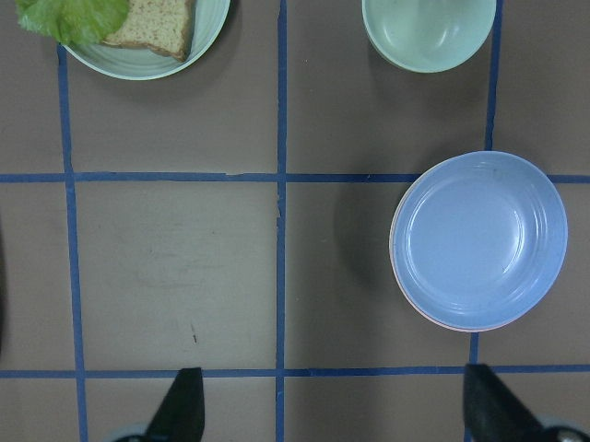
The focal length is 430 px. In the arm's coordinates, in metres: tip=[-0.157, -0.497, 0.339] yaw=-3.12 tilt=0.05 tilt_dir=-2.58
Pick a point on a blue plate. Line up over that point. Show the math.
Blue plate: pixel (477, 237)
Where the gripper would land: (297, 246)
Gap right in the image ~ 0.215 m
Gap up in the image ~ 0.005 m
Image right, in the arm's axes = (cos(yaw), sin(yaw)) = (cos(-3.12), sin(-3.12)) = (-1.000, -0.022)
Image up, in the arm's axes = (-sin(yaw), cos(yaw)) = (0.022, -1.000)
Move = gap right * image right + gap up * image up = 0.215 * (-1.000, -0.022) + 0.005 * (0.022, -1.000) = (-0.215, -0.010) m
Goal = tip + move = (-0.157, -0.497) + (-0.215, -0.010) = (-0.372, -0.507) m
Distance to move = sqrt((-0.215)**2 + (-0.010)**2) = 0.215 m
Lined up before the move (within 0.02 m)? 0.215 >= 0.02, so no
